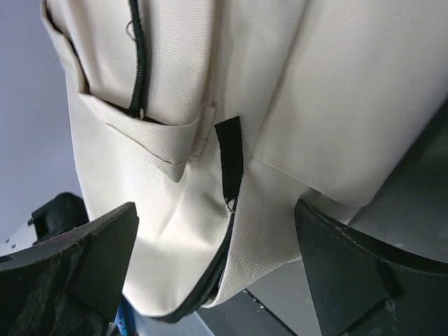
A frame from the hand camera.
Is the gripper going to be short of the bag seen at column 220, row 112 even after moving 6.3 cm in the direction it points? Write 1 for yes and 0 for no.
0
